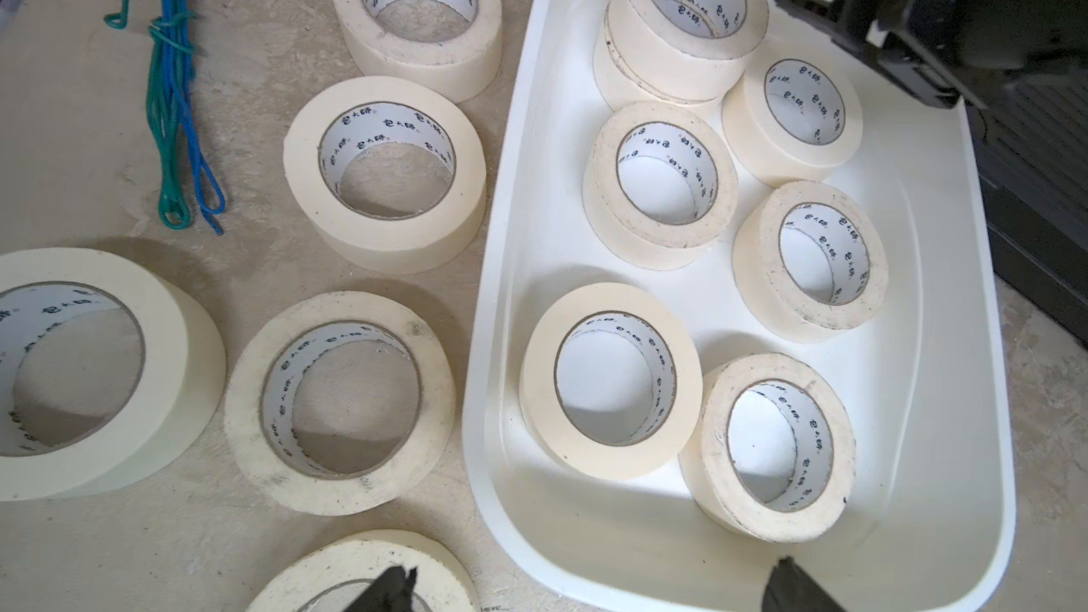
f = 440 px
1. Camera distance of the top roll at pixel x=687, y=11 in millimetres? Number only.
366
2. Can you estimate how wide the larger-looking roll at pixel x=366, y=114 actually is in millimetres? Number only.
114
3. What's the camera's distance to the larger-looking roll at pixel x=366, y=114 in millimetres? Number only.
284
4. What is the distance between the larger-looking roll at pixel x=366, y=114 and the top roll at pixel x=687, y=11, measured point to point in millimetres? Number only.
269
